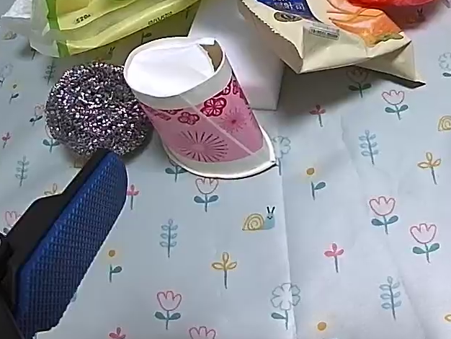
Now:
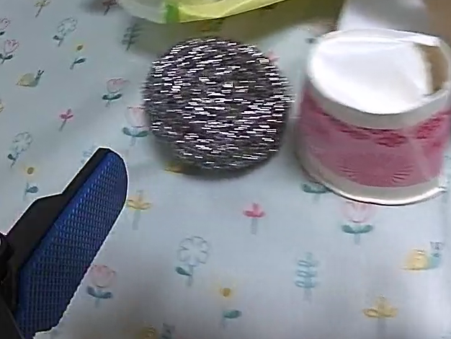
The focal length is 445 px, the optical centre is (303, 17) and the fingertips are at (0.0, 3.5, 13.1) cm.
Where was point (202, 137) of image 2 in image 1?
[84, 135]
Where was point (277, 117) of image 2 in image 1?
[137, 116]
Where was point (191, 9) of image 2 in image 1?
[75, 44]
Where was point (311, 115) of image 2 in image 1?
[144, 108]
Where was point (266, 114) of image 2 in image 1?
[129, 114]
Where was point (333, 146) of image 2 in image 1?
[162, 129]
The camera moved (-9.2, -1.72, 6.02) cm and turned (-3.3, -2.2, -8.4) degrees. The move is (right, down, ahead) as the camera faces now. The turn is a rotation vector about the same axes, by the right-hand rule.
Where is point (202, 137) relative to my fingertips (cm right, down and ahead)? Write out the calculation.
Same point in image 1: (84, 135)
Lens distortion: too large to triangulate
Depth by eye ≈ 20.1 cm
Right of the camera ≈ -4.8 cm
Down from the camera ≈ 5.7 cm
Offset = (right, down, depth) − fingertips = (-4.8, 5.7, 20.1) − (0.0, 3.5, 13.1) = (-4.8, 2.2, 7.0) cm
Between the fingers? no
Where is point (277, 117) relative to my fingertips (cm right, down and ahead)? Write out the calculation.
Same point in image 1: (137, 116)
Lens distortion: too large to triangulate
Depth by eye ≈ 21.4 cm
Right of the camera = (x − centre x) × depth ÷ focal length = (277 − 303) × 21.4 ÷ 445 = -1.3 cm
Down from the camera = (y − centre y) × depth ÷ focal length = (117 − 17) × 21.4 ÷ 445 = 4.8 cm
Offset = (right, down, depth) − fingertips = (-1.3, 4.8, 21.4) − (0.0, 3.5, 13.1) = (-1.3, 1.3, 8.3) cm
Between the fingers? no
